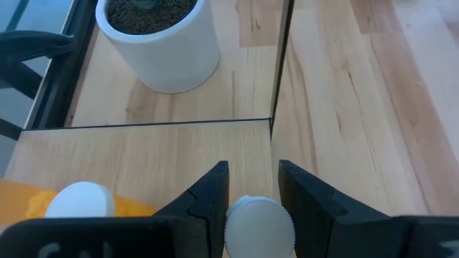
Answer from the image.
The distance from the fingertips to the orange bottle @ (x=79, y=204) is 0.074 metres.
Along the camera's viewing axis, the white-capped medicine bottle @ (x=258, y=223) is 0.076 metres out.
